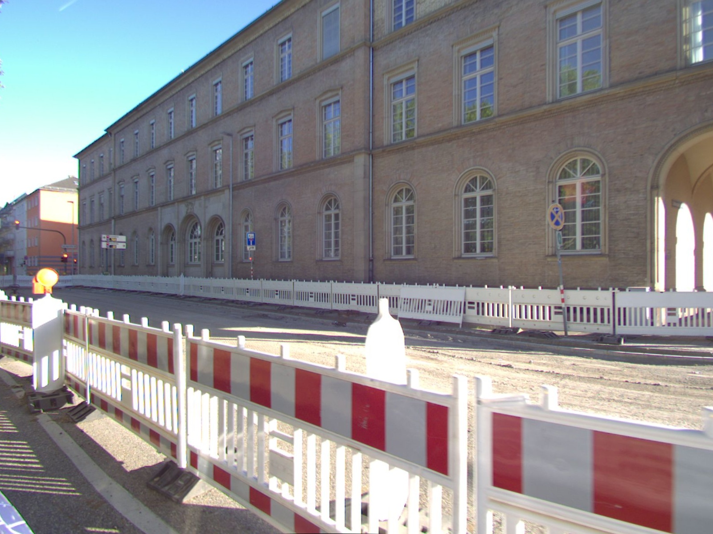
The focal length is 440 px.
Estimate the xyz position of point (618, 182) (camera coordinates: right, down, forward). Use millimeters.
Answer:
(6655, -2103, 11707)

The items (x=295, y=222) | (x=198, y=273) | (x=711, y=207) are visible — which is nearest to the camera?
(x=711, y=207)

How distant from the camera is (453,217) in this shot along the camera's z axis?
14974mm

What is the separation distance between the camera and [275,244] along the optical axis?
21478 millimetres

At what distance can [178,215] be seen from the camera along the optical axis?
28921 millimetres

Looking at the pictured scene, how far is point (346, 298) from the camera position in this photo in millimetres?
17888

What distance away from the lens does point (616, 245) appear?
11.8 m

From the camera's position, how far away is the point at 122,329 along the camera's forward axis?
12.0m

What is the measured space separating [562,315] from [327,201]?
10.4 m

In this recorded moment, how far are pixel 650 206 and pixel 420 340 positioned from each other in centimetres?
643

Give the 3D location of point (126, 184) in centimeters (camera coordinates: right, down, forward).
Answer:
(-1912, -671, 3591)

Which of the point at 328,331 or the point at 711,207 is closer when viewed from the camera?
the point at 328,331

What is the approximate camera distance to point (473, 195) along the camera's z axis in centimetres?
1475

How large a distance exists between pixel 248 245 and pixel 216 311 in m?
4.15

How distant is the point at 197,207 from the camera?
27.0 meters

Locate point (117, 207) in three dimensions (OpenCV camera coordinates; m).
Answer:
(-20.70, -5.01, 37.35)

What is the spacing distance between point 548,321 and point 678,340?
2.45 m

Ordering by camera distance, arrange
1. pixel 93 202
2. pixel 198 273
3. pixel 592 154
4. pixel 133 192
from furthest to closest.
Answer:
pixel 93 202 → pixel 133 192 → pixel 198 273 → pixel 592 154

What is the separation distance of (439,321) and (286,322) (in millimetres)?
5360

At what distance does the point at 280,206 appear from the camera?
69.5ft

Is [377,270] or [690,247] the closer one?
[690,247]

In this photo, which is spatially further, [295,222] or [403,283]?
[295,222]

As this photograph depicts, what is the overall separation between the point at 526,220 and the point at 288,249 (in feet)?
37.3
